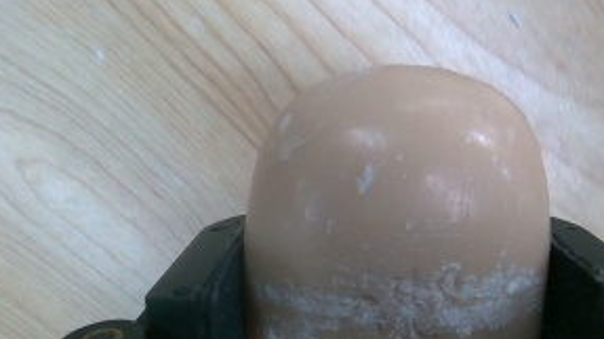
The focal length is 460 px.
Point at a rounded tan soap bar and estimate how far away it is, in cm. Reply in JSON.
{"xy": [396, 249], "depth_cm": 6.7}
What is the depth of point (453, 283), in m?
0.07
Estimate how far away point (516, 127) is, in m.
0.07
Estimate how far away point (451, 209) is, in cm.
6.6
